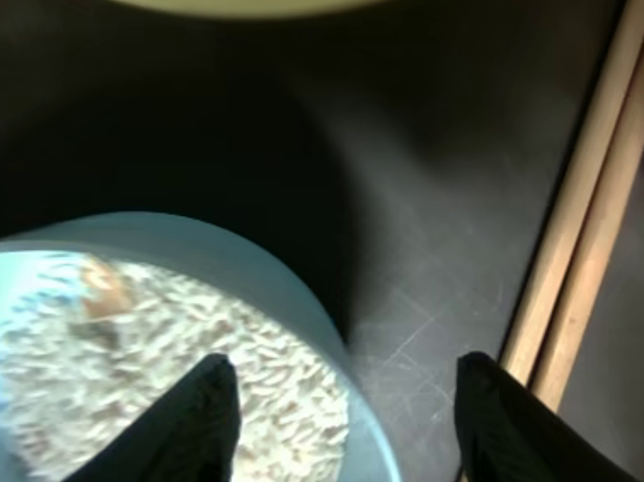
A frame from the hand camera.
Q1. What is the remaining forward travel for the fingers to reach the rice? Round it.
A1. 3 centimetres

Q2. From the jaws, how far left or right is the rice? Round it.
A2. left by 6 centimetres

